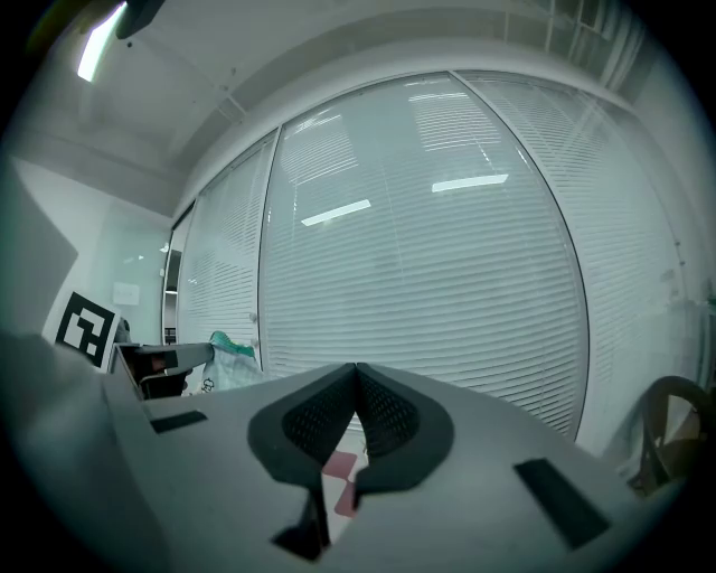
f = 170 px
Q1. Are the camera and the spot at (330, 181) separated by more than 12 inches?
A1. Yes.

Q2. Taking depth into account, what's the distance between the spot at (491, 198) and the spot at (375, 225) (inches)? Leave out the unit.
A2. 14.1

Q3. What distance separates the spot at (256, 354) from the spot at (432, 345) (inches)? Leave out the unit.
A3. 23.7

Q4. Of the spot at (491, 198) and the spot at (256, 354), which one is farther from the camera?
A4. spot at (256, 354)

